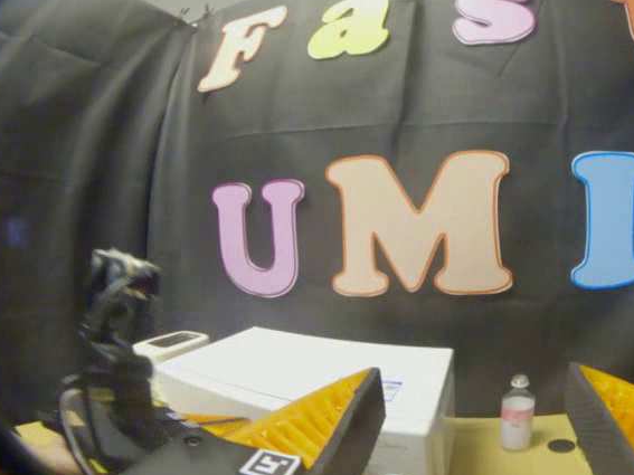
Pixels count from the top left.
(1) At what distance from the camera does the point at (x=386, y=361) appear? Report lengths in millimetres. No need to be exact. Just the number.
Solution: 542
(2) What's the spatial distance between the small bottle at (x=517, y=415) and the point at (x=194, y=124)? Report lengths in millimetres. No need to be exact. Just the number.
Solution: 1115
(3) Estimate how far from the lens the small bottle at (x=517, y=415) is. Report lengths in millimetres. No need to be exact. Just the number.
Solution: 465
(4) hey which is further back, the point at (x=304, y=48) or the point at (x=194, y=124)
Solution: point at (x=194, y=124)
